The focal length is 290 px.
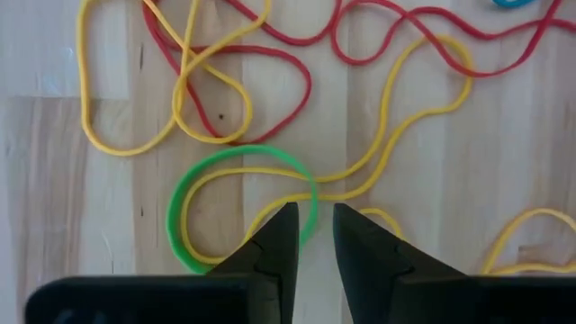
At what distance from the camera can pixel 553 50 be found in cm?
13.5

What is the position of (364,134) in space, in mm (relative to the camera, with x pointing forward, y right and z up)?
(125, 32, 13)

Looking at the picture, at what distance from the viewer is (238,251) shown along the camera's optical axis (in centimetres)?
6.8

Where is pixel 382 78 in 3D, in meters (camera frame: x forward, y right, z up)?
(0.124, 0.039, 0.037)

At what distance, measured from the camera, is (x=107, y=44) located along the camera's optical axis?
0.108 m

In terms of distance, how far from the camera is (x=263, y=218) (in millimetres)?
122

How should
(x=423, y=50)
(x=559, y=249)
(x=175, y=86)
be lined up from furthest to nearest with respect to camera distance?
1. (x=559, y=249)
2. (x=423, y=50)
3. (x=175, y=86)

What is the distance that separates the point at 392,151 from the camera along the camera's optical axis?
128 millimetres

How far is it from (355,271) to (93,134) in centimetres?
10.5

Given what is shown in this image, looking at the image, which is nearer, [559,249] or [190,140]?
[190,140]

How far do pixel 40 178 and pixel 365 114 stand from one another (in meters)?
0.130

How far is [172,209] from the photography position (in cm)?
11.6

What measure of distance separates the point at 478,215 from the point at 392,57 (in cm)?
8.4

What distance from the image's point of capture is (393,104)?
0.126 m

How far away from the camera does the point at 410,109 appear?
0.417 feet

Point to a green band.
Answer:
(174,220)

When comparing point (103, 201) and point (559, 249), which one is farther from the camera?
point (559, 249)
